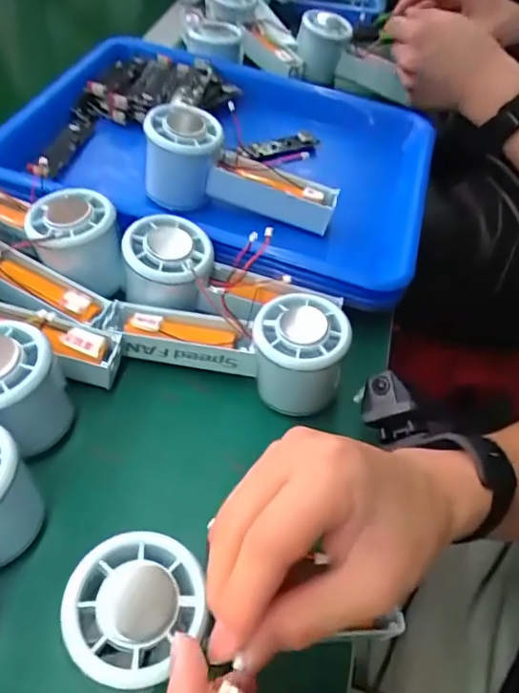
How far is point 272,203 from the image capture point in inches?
15.78

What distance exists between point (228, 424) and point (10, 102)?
4.478 feet

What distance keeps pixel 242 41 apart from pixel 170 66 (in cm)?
9.7

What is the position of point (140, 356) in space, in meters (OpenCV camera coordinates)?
(-0.077, 0.006, 0.343)

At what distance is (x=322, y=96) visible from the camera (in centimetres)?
50.4

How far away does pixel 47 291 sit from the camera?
1.118 ft

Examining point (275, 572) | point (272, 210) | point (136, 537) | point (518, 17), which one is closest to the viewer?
point (275, 572)

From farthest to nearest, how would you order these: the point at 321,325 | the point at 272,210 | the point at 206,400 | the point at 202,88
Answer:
the point at 202,88 > the point at 272,210 > the point at 206,400 > the point at 321,325

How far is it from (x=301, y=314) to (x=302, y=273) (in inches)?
2.26

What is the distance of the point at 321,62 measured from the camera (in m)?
0.593

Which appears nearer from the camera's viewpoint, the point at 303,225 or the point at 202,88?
the point at 303,225

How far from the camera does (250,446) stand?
1.091 feet

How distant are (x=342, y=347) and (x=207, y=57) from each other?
0.363 m

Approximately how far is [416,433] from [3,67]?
1.365 meters

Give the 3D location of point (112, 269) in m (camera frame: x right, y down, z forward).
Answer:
(-0.101, -0.052, 0.362)

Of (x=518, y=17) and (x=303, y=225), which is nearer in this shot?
(x=303, y=225)

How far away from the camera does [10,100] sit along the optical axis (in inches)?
53.15

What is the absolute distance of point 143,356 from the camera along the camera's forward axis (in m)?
0.342

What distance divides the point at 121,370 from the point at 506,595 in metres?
0.342

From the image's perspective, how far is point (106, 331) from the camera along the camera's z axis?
32.9cm

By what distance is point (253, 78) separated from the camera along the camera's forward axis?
49.7 centimetres

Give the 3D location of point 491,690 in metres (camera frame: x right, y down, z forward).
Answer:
(0.171, 0.253, 0.390)

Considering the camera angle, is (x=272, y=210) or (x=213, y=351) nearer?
(x=213, y=351)
